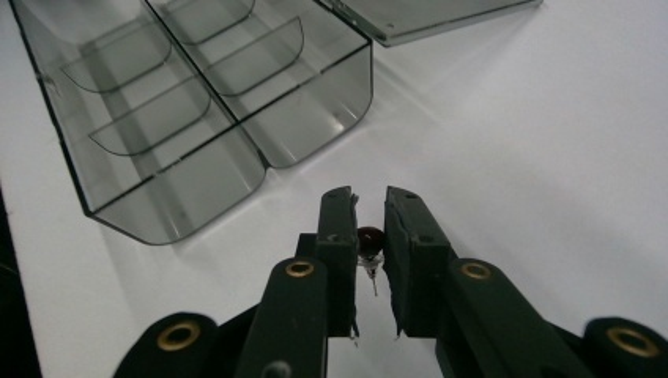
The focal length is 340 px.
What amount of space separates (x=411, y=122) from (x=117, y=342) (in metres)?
0.16

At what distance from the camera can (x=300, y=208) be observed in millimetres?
155

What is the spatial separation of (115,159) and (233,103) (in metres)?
0.07

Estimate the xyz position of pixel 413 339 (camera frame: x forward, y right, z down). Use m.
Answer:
(0.124, 0.029, 0.055)

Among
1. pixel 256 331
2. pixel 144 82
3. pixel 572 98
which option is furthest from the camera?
pixel 144 82

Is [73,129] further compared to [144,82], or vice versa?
[144,82]

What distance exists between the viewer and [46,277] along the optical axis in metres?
0.15

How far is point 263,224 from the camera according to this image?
0.503ft

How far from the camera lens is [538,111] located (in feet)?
0.54

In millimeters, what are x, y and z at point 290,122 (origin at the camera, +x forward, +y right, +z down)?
(140, -18, -27)

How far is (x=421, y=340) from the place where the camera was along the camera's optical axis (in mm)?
123

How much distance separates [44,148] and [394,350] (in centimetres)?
21.6

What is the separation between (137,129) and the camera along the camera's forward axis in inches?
6.63

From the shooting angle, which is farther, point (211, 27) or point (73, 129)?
point (211, 27)

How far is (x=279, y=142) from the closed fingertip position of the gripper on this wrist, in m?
0.05

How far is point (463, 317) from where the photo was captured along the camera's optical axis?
59 mm

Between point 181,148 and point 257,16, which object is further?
point 257,16

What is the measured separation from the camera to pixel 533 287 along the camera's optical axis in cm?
12.7

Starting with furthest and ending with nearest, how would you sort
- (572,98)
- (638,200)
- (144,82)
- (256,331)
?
(144,82), (572,98), (638,200), (256,331)

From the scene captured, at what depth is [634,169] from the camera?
0.14m

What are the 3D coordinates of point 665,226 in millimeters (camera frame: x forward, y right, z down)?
(131, 128, 14)

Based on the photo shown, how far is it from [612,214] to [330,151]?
120 millimetres

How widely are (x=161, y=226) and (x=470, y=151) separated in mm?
137

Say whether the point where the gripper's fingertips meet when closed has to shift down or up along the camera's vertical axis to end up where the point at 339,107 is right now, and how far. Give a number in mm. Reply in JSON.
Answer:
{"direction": "up", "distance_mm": 43}

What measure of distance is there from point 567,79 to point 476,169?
0.07 metres

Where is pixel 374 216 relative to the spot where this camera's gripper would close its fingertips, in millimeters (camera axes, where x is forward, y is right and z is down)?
(36, 9, 5)

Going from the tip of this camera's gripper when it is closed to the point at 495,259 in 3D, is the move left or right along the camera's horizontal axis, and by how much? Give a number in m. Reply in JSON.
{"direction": "right", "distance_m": 0.054}
